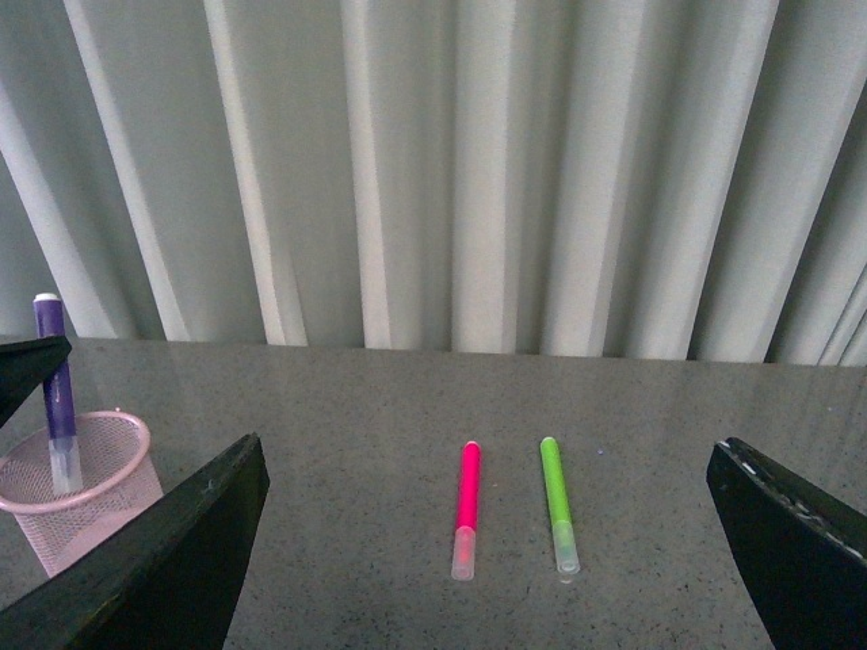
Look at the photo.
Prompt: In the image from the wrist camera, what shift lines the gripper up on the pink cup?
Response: Left 20.7 centimetres / down 17.5 centimetres.

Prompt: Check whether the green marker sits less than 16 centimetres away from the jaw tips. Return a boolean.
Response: False

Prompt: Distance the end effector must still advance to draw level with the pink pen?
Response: About 22.1 centimetres.

